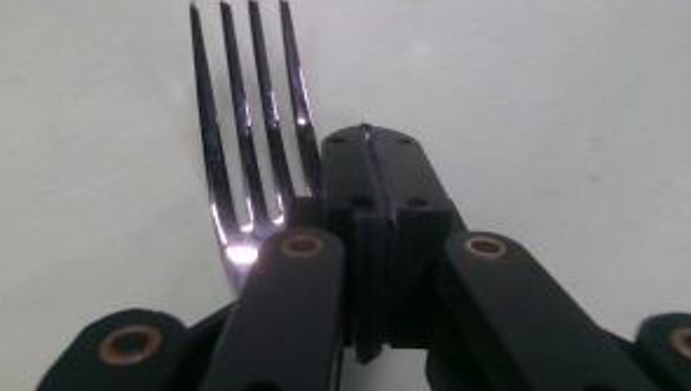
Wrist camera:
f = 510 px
lens-to-fork at column 244, row 115 distance	10.5 cm
estimated depth of the spot at column 603, row 78	12.8 cm
the spot at column 462, row 251 → the fork at column 244, row 115 length	5.3 cm
